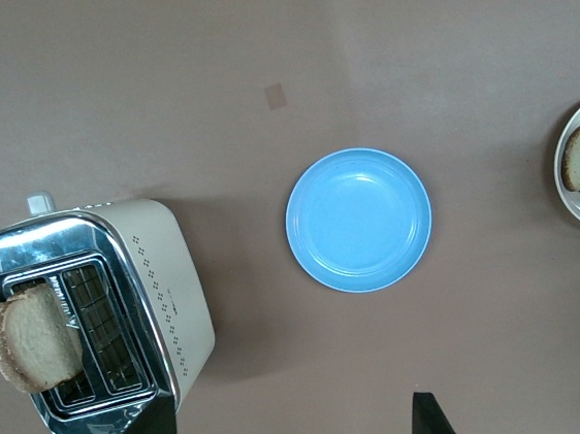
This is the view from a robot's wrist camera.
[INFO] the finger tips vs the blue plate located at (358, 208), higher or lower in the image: lower
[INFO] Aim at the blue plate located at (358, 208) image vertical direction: up
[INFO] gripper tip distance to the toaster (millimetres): 299
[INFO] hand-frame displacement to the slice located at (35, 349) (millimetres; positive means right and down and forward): [-264, 50, 210]
